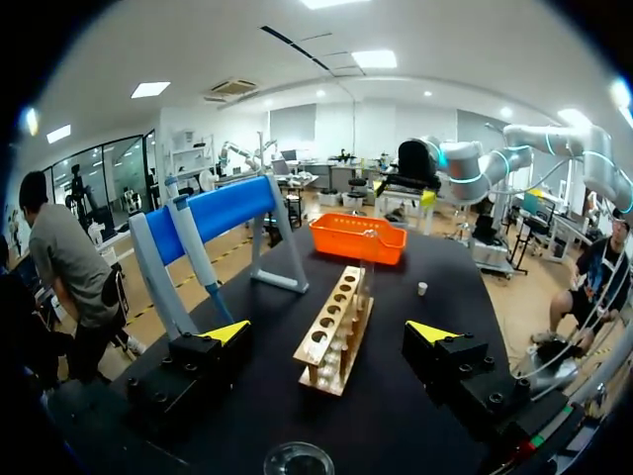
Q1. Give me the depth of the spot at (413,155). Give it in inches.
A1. 15.3

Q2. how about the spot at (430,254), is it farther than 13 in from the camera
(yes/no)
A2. Yes.

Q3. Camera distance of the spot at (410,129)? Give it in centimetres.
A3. 422.9

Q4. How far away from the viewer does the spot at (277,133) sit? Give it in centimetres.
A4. 559.1

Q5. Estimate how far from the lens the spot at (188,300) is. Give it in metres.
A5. 1.507

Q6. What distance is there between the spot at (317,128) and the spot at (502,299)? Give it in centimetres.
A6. 562.4

